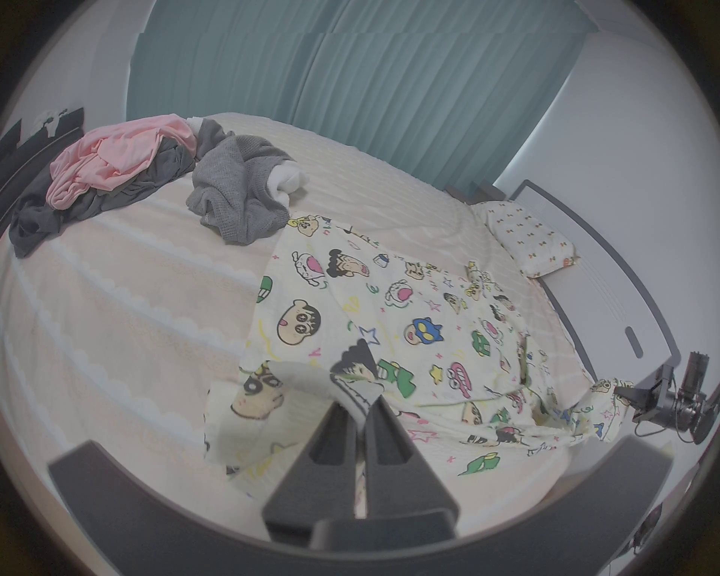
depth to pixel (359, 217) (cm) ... 39.2
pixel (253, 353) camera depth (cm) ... 14.7
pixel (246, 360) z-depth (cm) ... 14.1
